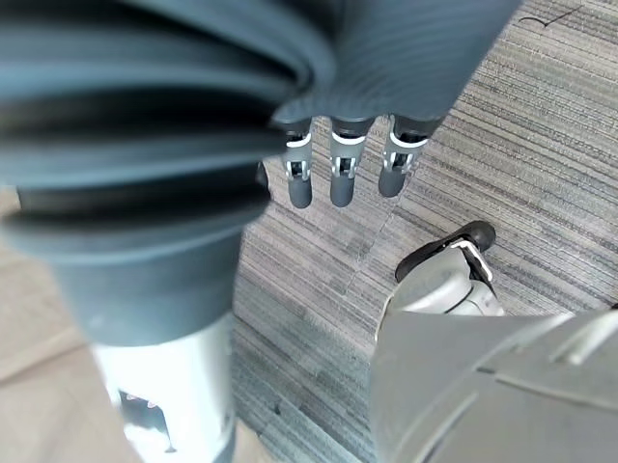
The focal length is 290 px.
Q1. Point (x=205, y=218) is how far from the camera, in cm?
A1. 5.7 cm.

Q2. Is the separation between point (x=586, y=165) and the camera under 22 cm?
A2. Nope.

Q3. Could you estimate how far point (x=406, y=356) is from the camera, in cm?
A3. 19.3 cm.

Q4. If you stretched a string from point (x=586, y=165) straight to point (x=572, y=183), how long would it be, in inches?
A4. 1.2 in.

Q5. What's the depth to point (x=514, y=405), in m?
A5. 0.108 m.

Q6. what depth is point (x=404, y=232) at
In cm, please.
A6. 53.2 cm.

